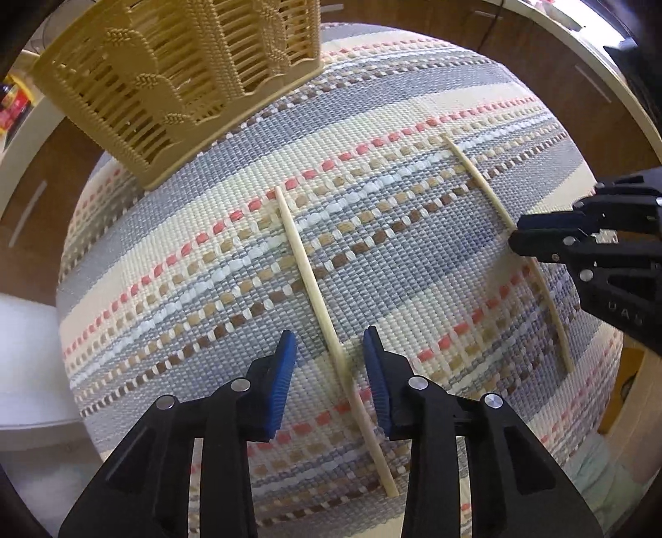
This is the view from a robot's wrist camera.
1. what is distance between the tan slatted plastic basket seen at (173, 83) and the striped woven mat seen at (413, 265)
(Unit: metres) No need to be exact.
roughly 0.18 meters
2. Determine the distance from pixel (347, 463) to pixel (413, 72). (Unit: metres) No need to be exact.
roughly 0.31 meters
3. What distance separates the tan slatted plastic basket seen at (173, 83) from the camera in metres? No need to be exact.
roughly 0.10 meters
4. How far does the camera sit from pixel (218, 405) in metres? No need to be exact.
roughly 0.06 meters
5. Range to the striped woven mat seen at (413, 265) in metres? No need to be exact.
roughly 0.14 meters
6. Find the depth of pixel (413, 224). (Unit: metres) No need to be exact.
roughly 0.14 meters
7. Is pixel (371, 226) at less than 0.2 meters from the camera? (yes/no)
yes
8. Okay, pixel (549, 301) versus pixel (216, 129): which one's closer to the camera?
pixel (549, 301)
